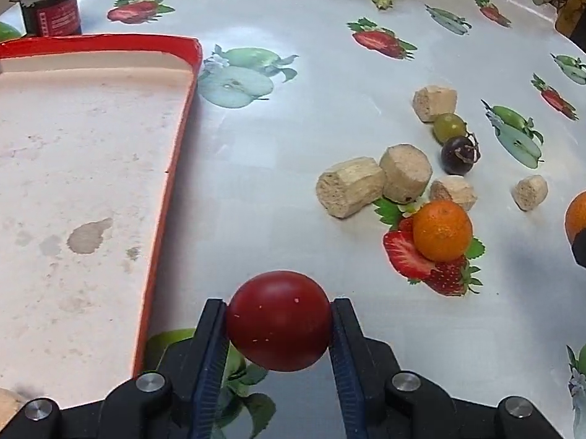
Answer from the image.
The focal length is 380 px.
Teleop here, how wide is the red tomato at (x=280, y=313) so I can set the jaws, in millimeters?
31 mm
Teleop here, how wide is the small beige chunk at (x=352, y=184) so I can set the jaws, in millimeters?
28 mm
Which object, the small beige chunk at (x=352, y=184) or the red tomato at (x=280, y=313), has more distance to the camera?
The small beige chunk
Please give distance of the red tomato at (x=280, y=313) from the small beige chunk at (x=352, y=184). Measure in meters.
0.119 m
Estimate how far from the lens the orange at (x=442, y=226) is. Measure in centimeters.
19.6 cm
